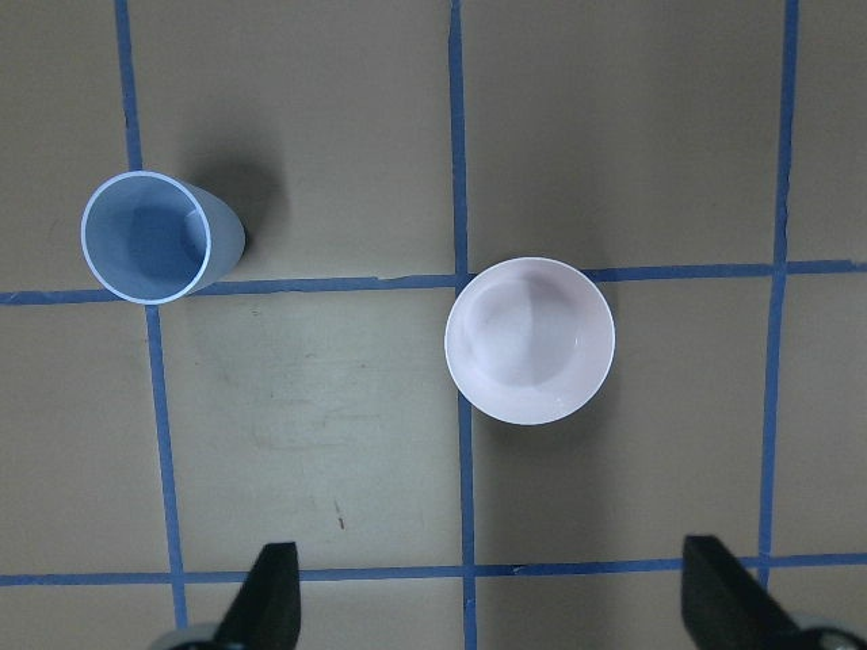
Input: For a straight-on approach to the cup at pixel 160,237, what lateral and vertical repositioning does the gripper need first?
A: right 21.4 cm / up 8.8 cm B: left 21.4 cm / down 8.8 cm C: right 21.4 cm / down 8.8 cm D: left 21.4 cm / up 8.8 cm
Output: D
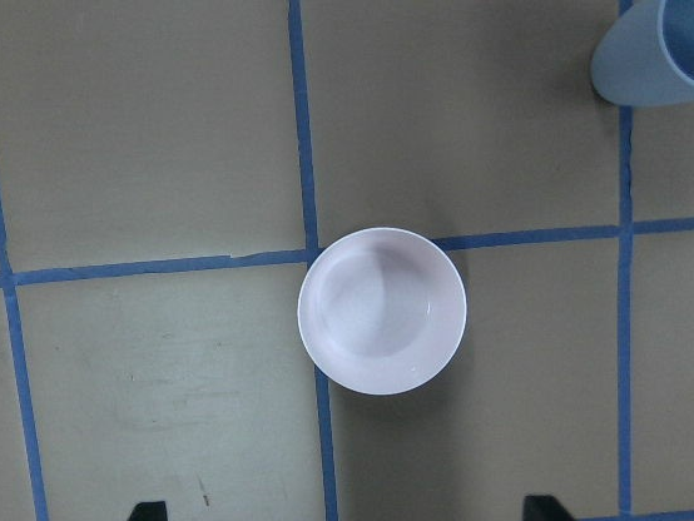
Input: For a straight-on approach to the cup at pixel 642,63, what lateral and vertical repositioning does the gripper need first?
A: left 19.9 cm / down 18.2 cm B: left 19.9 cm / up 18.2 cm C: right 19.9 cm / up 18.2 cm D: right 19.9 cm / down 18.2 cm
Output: C
